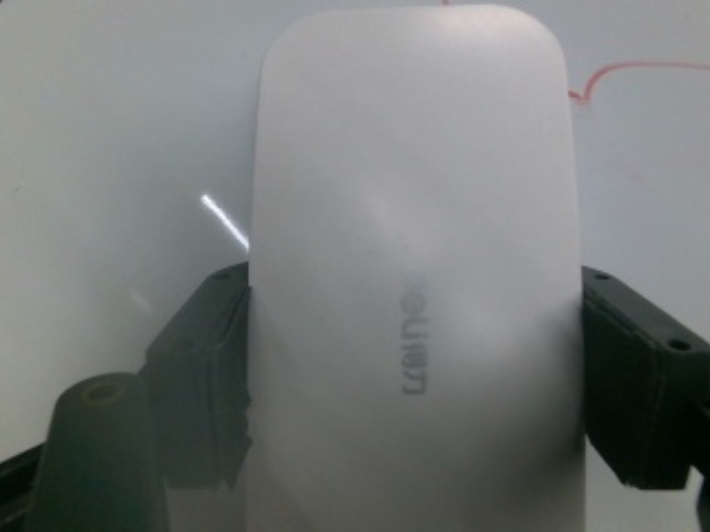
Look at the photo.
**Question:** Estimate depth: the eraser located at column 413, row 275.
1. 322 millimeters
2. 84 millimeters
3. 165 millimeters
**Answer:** 2. 84 millimeters

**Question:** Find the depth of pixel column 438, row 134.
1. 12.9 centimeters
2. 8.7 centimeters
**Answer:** 2. 8.7 centimeters

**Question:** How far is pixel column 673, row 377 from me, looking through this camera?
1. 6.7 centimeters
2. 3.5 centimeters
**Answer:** 1. 6.7 centimeters

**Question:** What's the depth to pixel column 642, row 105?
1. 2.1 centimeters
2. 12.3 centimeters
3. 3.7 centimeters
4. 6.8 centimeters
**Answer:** 2. 12.3 centimeters

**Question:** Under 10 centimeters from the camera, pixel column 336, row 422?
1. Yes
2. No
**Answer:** 1. Yes

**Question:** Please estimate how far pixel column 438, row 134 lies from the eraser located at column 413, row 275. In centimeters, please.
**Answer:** 2.6 centimeters

